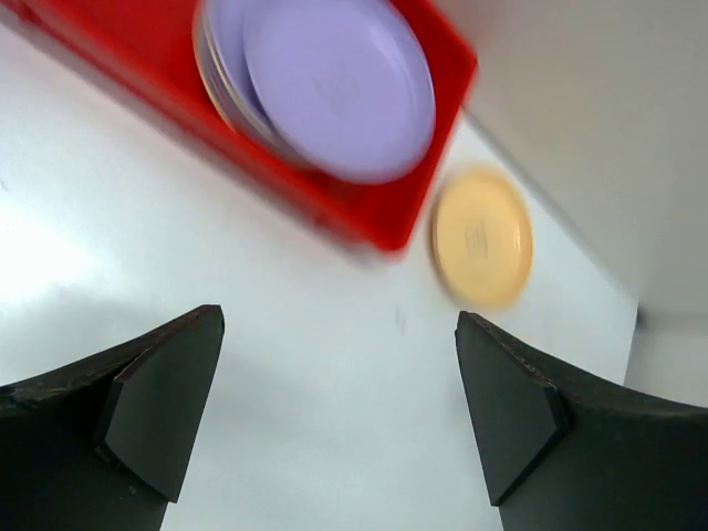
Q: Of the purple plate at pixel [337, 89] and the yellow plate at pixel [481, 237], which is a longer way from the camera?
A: yellow plate
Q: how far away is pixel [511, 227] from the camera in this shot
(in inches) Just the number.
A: 25.8
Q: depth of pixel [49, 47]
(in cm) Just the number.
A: 34.8
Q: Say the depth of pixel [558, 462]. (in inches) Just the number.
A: 2.9
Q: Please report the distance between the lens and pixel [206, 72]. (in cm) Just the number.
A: 38.1
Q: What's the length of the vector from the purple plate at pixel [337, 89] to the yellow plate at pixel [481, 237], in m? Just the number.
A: 0.305
